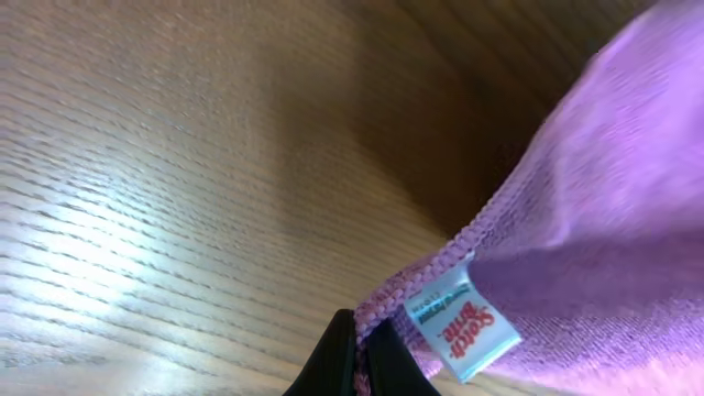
Give me the depth of the surface at column 539, row 121. No need to be exact. Approximately 20 cm
Of the surface at column 512, row 48 and the surface at column 184, row 216, which one is farther from the camera? The surface at column 512, row 48
How far into the scene is the surface at column 480, row 45, counting from the camera? No need to be exact. Approximately 18 cm
Is the surface at column 466, row 174 at a shallower depth than the surface at column 160, row 361? Return a boolean. False
